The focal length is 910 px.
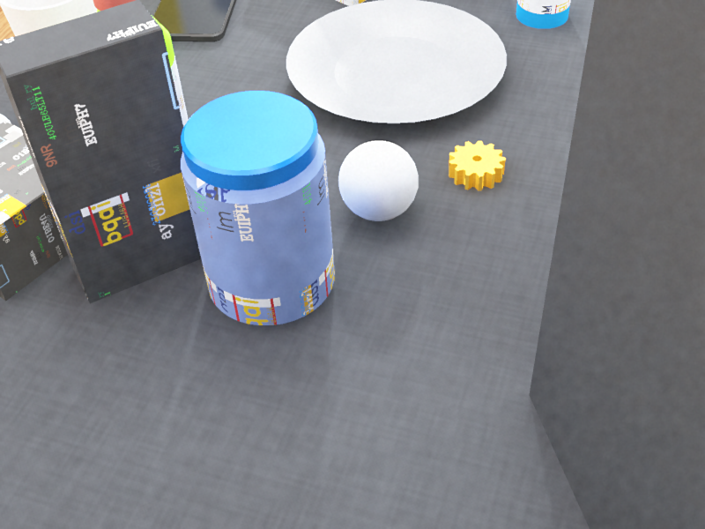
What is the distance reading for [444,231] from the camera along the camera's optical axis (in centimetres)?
65.1

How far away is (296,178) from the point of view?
0.52m

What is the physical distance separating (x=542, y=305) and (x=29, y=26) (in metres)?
0.44

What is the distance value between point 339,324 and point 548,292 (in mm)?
162

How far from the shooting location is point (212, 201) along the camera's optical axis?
518 mm

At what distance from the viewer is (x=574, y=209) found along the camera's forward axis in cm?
42.2

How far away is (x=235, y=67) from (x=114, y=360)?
1.084 feet

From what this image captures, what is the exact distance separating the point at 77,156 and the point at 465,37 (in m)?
0.40

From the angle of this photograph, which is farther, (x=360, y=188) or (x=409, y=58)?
(x=409, y=58)

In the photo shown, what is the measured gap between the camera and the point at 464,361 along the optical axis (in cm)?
56.8

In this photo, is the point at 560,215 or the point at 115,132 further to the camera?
the point at 115,132

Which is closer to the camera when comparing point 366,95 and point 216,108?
point 216,108

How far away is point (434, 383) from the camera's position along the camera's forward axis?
55.7 cm

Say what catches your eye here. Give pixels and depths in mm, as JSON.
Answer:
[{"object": "box", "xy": [105, 143], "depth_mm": 541}, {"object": "ball", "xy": [378, 181], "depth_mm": 620}, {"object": "gear", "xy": [476, 166], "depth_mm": 678}, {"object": "plate", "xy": [396, 61], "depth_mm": 796}]

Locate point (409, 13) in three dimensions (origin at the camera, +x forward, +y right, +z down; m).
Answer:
(0.833, 0.052, -0.230)

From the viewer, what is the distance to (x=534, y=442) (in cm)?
52.6

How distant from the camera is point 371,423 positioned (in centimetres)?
53.9

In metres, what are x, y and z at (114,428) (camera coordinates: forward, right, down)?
(0.544, -0.143, 0.098)
